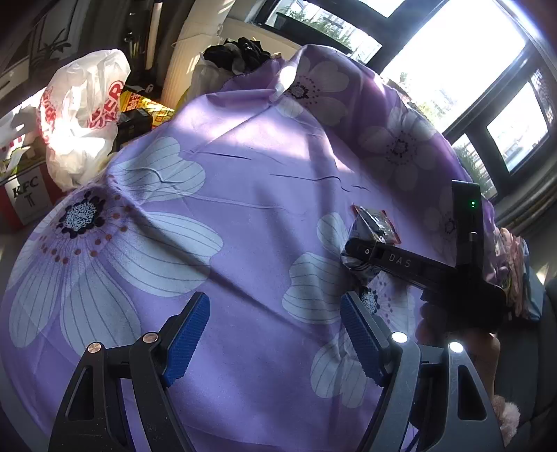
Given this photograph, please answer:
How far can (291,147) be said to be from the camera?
313 millimetres

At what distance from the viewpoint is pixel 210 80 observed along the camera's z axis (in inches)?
14.45

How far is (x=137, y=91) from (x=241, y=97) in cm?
88.6

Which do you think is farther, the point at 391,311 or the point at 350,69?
the point at 350,69

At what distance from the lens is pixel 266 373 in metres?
0.14

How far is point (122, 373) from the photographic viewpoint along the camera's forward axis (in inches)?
2.13

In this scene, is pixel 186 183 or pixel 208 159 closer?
pixel 186 183

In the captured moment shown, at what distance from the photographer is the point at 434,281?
11.5cm

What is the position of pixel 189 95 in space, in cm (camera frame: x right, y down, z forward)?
(-20.7, -34.0, 39.8)

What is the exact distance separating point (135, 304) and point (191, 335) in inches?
2.56

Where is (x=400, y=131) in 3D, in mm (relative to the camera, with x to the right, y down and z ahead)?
(310, -265, 426)

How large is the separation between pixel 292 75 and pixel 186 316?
0.49 metres

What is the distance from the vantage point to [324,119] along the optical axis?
17.89 inches

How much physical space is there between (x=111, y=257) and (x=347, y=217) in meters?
0.28

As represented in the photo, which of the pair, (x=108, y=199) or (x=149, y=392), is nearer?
(x=149, y=392)

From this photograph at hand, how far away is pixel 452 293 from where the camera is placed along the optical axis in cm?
10.4

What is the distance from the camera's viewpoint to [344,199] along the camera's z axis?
0.32 m

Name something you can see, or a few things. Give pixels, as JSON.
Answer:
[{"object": "KFC carton", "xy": [24, 198]}, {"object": "white plastic bag", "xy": [80, 115]}]
